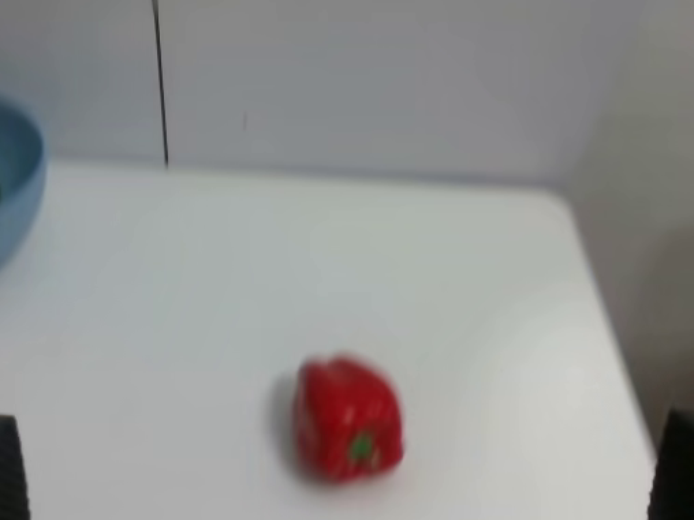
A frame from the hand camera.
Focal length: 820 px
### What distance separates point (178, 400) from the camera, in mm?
581

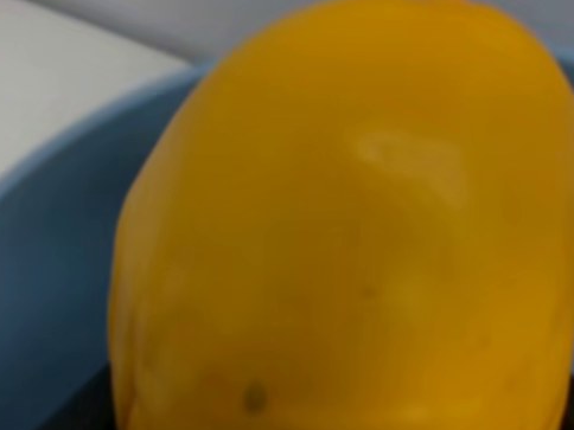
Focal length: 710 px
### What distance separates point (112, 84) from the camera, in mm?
271

